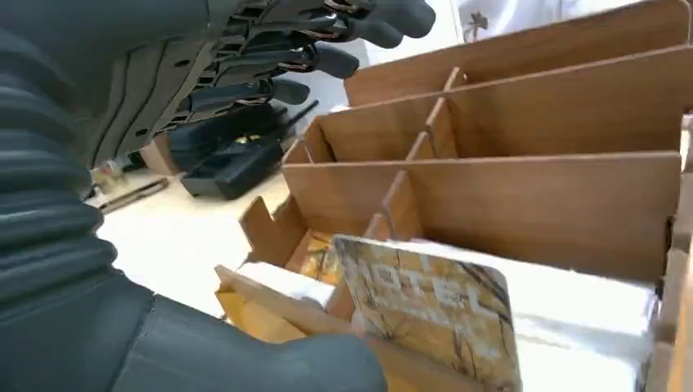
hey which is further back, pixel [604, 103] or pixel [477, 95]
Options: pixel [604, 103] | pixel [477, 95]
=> pixel [477, 95]
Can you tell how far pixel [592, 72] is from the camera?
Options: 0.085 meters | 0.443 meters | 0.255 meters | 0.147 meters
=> 0.147 meters
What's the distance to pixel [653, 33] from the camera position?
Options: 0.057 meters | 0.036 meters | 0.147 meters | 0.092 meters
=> 0.147 meters
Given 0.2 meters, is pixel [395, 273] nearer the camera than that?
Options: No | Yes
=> Yes
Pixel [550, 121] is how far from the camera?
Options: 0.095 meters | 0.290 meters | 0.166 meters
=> 0.166 meters
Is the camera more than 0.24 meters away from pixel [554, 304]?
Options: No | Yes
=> No
